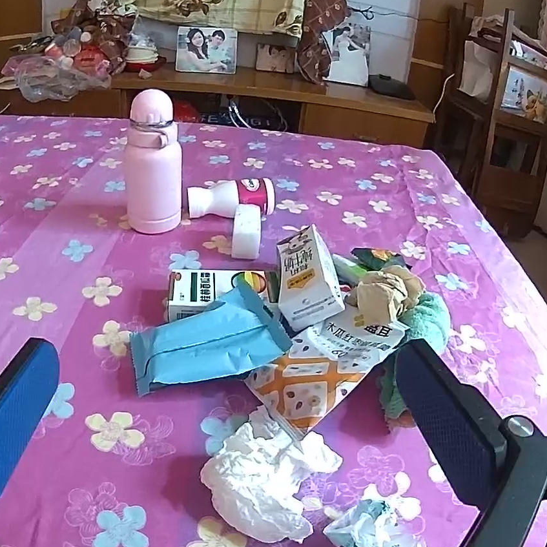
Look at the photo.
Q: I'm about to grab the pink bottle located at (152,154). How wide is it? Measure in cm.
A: 6.5
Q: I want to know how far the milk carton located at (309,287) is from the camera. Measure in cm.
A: 32.1
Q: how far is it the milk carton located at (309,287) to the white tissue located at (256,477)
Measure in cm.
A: 16.2
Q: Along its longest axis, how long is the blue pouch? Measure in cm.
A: 12.1
